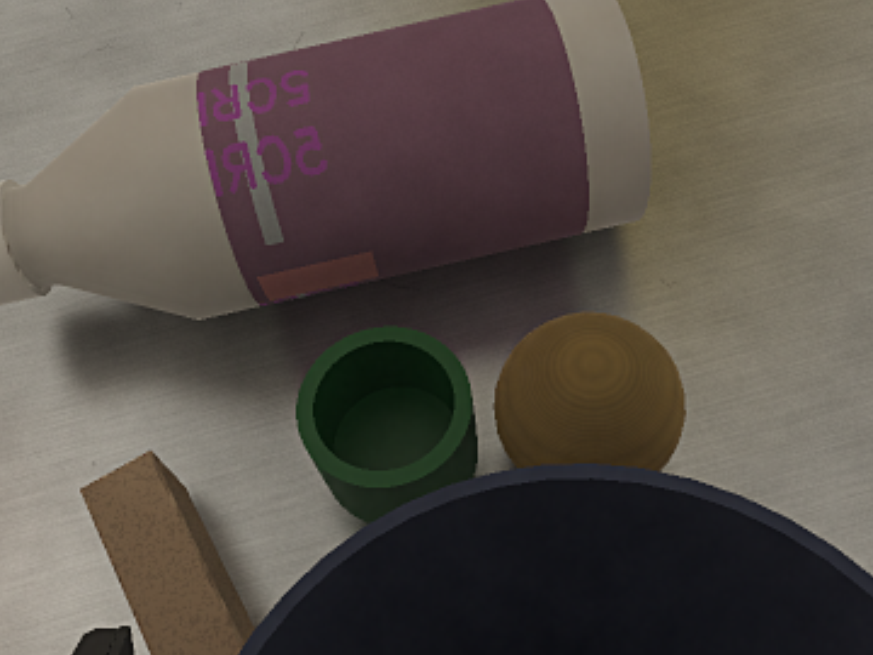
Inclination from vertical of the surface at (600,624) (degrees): 12
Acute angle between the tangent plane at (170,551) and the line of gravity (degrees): 90
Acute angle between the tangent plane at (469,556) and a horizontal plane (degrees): 80
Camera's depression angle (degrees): 60
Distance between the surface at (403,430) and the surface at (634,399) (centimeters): 6.4
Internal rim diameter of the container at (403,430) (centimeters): 3.2
